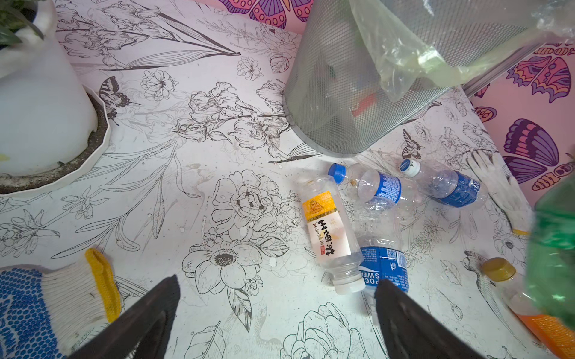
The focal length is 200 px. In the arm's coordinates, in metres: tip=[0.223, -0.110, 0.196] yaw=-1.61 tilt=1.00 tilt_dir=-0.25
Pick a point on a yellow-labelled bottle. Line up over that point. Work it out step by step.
Yellow-labelled bottle: at (330, 230)
Going straight down, the gripper lands at: (231, 291)
Offset right in the image ≈ 0.125 m
Offset up in the image ≈ 0.070 m
Image right, in the arm's axes = (cos(yaw), sin(yaw)) = (cos(-1.61), sin(-1.61)) = (-0.039, -0.999)
Image up, in the arm's axes = (-sin(yaw), cos(yaw)) = (0.999, -0.039)
Move = offset right × image right + offset up × image up = 0.125 × (-0.039, -0.999) + 0.070 × (0.999, -0.039) = (0.065, -0.128) m
New position = tip + move = (0.223, -0.110) + (0.065, -0.128) = (0.288, -0.238) m
Distance to move = √(0.065² + (-0.128)²) = 0.144 m
Already lined up (within 0.02 m)? 0.144 ≥ 0.02, so no
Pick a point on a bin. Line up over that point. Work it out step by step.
Bin: at (327, 77)
Going straight down, the gripper lands at: (231, 291)
Offset right in the image ≈ 0.092 m
Offset up in the image ≈ 0.248 m
Image right, in the arm's axes = (cos(yaw), sin(yaw)) = (cos(-1.61), sin(-1.61)) = (-0.039, -0.999)
Image up, in the arm's axes = (-sin(yaw), cos(yaw)) = (0.999, -0.039)
Move = offset right × image right + offset up × image up = 0.092 × (-0.039, -0.999) + 0.248 × (0.999, -0.039) = (0.244, -0.102) m
New position = tip + move = (0.223, -0.110) + (0.244, -0.102) = (0.467, -0.212) m
Distance to move = √(0.244² + (-0.102)²) = 0.264 m
Already lined up (within 0.02 m)? 0.264 ≥ 0.02, so no
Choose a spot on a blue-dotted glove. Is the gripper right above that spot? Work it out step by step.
Blue-dotted glove: at (47, 311)
Going straight down, the gripper lands at: (231, 291)
Offset right in the image ≈ -0.177 m
Offset up in the image ≈ -0.016 m
Image right, in the arm's axes = (cos(yaw), sin(yaw)) = (cos(-1.61), sin(-1.61)) = (-0.039, -0.999)
Image up, in the arm's axes = (-sin(yaw), cos(yaw)) = (0.999, -0.039)
Move = offset right × image right + offset up × image up = -0.177 × (-0.039, -0.999) + (-0.016) × (0.999, -0.039) = (-0.009, 0.177) m
New position = tip + move = (0.223, -0.110) + (-0.009, 0.177) = (0.214, 0.067) m
Distance to move = √((-0.009)² + 0.177²) = 0.177 m
Lined up (within 0.02 m)? 0.177 ≥ 0.02, so no
